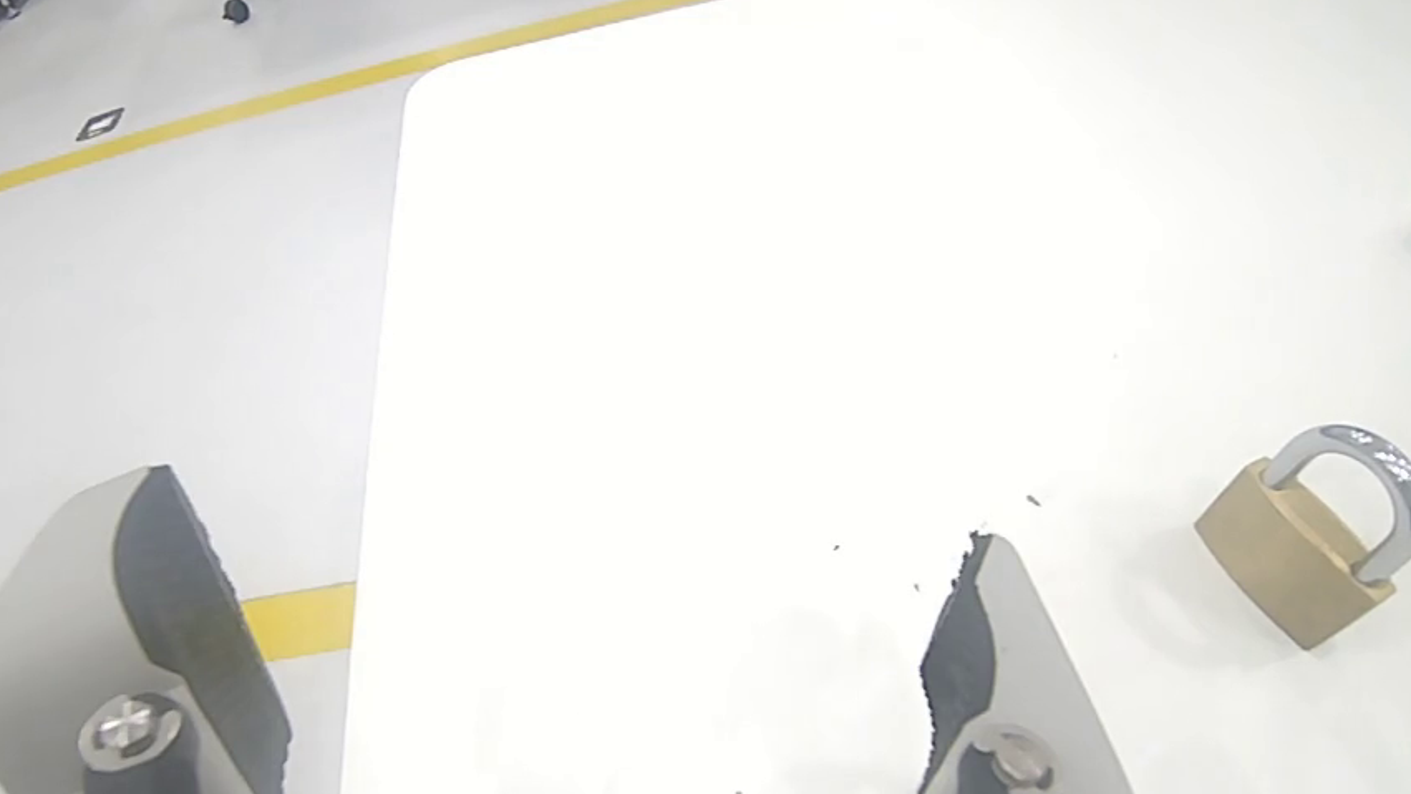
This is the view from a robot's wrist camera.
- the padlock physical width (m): 0.041
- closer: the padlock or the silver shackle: silver shackle
